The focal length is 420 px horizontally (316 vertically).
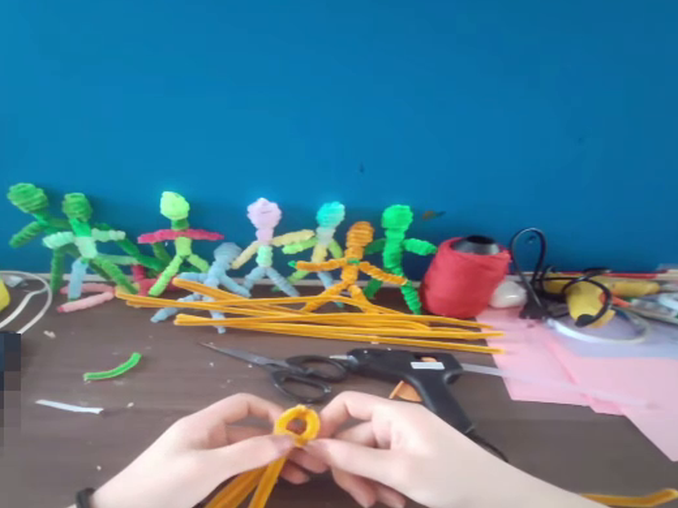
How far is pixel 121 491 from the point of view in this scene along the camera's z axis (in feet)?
0.486

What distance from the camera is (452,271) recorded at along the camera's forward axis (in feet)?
1.352

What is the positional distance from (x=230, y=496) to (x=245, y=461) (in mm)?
39

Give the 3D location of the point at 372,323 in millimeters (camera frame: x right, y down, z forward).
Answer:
(33, 89, 400)

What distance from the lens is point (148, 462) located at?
6.52 inches

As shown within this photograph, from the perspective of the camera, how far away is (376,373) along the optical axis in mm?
321

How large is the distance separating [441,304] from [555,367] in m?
0.122

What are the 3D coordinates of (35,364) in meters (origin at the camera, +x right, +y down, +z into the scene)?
(-0.256, 0.119, 0.303)

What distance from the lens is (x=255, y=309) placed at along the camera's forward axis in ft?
1.310

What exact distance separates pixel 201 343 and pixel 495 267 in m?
0.281

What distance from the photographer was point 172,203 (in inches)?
15.49

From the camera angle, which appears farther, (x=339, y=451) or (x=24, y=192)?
(x=24, y=192)

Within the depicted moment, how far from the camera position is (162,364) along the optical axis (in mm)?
321

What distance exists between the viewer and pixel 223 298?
403mm

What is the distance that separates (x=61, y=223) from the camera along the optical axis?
39.5 centimetres

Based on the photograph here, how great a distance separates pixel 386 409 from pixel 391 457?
0.110ft

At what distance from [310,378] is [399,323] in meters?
0.124

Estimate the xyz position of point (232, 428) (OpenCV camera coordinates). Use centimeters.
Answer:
(-5.9, 13.1, 20.9)

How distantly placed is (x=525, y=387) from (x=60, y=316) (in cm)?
43.1
